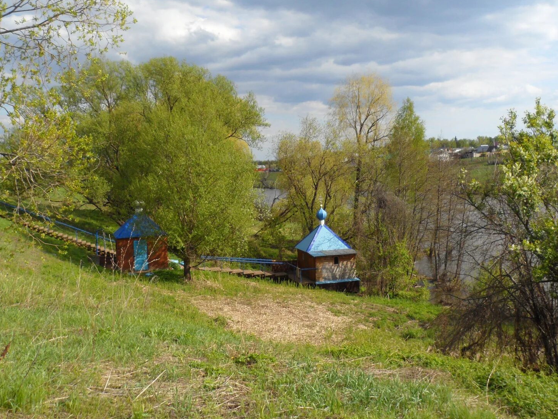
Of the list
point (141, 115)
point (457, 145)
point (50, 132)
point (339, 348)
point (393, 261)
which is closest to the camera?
point (50, 132)

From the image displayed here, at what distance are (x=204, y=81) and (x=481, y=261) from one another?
942 inches

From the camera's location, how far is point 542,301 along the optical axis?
9.03 metres

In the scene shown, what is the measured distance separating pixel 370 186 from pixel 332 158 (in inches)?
133

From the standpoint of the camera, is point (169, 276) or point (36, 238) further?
point (169, 276)

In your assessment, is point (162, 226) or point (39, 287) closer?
point (39, 287)

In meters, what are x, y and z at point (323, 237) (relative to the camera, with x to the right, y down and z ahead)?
(2.47, 1.56, 24.45)

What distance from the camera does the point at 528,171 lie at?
364 inches

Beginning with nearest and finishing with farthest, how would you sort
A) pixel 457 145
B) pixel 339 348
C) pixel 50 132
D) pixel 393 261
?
pixel 50 132 < pixel 339 348 < pixel 393 261 < pixel 457 145

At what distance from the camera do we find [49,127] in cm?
682

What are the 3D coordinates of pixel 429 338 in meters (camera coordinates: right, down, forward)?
(4.69, 3.99, 13.64)

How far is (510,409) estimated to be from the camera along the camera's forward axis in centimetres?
552

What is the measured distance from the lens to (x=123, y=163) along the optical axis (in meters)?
26.2

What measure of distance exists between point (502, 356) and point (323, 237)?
15.3 m

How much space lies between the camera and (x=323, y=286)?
24.1 meters

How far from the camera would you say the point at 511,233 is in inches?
367

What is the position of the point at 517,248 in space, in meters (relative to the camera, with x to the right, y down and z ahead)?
(4.68, 0.77, 8.54)

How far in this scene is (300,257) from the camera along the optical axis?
25.3 meters

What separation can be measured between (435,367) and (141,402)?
4.73m

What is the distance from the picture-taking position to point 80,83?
7.66 metres

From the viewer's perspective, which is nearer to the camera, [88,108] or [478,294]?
[478,294]

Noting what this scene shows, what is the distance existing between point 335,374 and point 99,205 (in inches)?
1006

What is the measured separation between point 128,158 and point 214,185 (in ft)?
30.5
